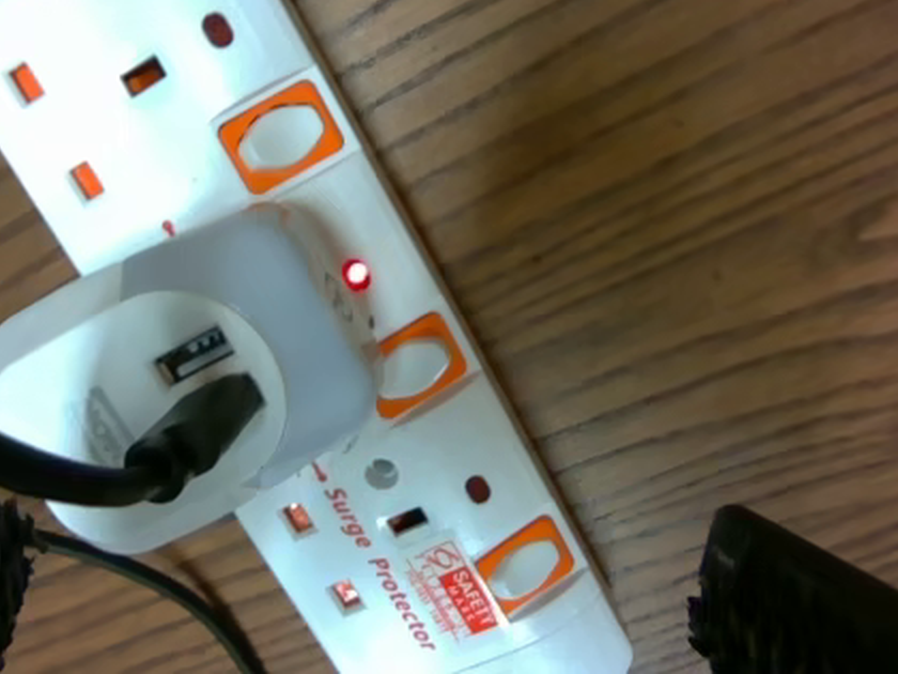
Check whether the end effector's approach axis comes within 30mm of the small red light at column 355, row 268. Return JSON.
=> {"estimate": true}
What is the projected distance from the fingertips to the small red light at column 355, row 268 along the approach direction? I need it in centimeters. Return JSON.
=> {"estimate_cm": 6.0}
